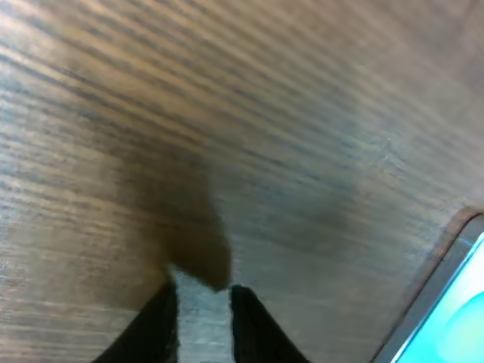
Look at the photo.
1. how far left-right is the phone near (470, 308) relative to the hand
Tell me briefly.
Best guess: 0.112 meters to the right.
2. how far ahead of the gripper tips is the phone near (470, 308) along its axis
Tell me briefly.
Approx. 0.032 meters.
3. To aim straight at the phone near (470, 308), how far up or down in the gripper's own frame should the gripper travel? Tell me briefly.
0.036 meters down.
